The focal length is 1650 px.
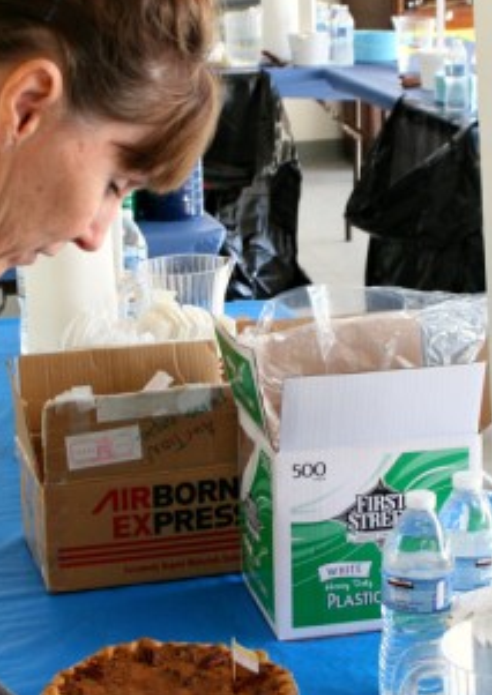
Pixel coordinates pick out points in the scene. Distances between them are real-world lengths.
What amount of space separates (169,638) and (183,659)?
13 cm

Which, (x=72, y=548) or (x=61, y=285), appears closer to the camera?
(x=72, y=548)

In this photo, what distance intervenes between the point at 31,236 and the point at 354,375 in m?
0.49

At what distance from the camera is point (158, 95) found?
3.86 feet

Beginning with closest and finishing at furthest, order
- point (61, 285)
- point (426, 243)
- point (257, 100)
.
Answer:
1. point (61, 285)
2. point (426, 243)
3. point (257, 100)

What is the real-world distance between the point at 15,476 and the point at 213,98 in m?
1.03

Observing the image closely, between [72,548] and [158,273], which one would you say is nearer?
[72,548]

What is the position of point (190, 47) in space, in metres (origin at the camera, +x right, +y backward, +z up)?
(-0.04, -1.18, 0.22)

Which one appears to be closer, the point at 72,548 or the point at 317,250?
the point at 72,548

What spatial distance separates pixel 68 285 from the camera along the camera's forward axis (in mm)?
2339

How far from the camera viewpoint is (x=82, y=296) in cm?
235

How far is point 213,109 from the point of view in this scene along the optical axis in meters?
1.27

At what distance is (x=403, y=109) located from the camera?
468 cm

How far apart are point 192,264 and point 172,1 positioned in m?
1.70

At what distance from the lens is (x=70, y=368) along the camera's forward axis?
1.99 m

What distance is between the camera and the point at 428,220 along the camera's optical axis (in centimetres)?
413

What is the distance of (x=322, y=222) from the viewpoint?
7156 mm

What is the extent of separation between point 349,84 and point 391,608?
4.51 metres

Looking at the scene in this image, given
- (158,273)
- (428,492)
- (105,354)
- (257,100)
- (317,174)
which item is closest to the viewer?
(428,492)

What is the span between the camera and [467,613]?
1.37m

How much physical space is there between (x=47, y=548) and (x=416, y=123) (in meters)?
2.98

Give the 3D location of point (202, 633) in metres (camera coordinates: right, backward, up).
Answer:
(-0.05, -1.71, -0.30)

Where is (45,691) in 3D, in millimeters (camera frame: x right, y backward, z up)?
(-183, -1506, -314)
